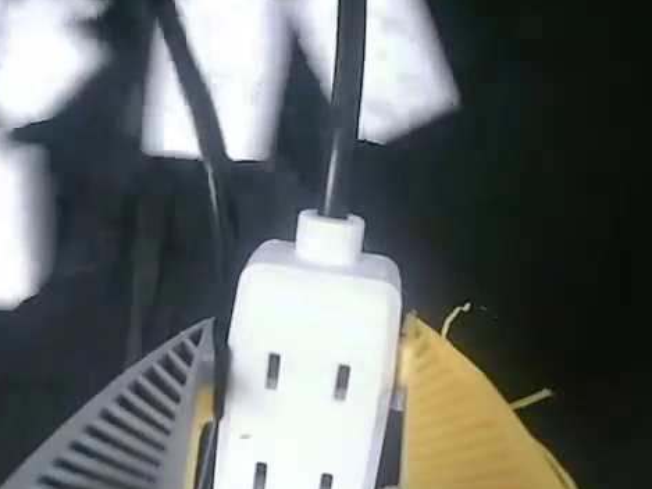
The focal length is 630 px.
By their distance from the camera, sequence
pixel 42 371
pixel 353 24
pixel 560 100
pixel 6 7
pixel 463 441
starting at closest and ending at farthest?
1. pixel 463 441
2. pixel 353 24
3. pixel 6 7
4. pixel 560 100
5. pixel 42 371

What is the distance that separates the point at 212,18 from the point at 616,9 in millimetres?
130

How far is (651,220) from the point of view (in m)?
0.233

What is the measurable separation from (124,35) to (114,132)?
0.032 metres

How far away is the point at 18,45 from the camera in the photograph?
0.654 feet

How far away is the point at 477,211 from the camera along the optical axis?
231mm

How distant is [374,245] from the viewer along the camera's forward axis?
233 millimetres

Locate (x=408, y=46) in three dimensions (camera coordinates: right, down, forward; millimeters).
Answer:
(27, -66, 212)

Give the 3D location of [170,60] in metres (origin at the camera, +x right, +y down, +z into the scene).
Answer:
(-0.052, -0.061, 0.211)

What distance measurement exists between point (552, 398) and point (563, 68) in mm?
127

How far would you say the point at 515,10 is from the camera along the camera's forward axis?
0.210m

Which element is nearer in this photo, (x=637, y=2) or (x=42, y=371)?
(x=637, y=2)

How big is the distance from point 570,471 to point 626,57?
16.5 cm

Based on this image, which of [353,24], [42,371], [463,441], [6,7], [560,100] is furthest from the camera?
[42,371]

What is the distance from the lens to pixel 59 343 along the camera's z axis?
0.796 ft

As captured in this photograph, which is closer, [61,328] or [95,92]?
[95,92]

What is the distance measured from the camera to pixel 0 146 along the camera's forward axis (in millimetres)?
218

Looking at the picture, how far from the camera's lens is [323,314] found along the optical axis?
12.6cm

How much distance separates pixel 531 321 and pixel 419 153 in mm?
79

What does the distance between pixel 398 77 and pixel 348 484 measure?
0.136 m

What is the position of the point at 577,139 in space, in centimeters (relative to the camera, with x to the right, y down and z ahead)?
(8.7, -3.6, 22.4)

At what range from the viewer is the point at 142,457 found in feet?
0.298
